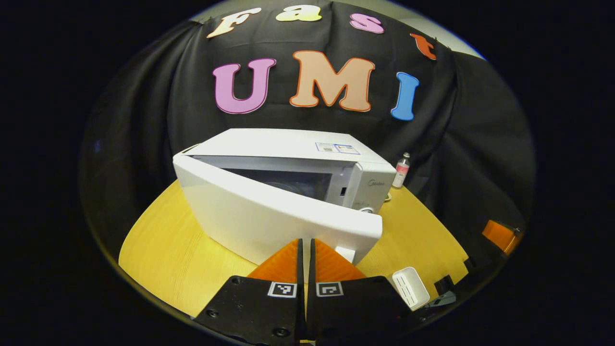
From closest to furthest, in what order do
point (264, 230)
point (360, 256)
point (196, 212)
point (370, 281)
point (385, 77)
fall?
point (370, 281) < point (360, 256) < point (264, 230) < point (196, 212) < point (385, 77)

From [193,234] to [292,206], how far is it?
371 mm

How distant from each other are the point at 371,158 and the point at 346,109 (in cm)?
39.8

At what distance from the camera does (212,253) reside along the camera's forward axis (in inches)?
10.47

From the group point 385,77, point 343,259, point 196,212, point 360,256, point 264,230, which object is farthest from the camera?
point 385,77

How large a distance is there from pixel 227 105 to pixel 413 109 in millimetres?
877

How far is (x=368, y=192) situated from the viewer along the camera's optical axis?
25.3cm

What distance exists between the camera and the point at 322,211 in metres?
0.13

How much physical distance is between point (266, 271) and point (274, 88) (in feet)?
2.16

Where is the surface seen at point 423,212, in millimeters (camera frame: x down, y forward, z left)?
(163, 453, -447)

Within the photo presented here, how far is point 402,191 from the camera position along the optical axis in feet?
1.96

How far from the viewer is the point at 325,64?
45.7 cm

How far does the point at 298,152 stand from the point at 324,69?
489 millimetres

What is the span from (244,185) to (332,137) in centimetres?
29.2

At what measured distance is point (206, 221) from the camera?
23.6cm

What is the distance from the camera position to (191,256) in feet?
0.77

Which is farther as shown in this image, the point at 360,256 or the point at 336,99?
the point at 336,99

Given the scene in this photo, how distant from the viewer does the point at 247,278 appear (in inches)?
2.60

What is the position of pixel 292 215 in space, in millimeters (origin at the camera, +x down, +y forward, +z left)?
(40, 132, 13)

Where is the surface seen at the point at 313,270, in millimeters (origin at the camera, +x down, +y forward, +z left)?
(74, 86, -4)

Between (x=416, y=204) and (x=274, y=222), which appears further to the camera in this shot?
(x=416, y=204)

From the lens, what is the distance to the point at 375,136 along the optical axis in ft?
2.02

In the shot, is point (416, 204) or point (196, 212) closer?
point (196, 212)
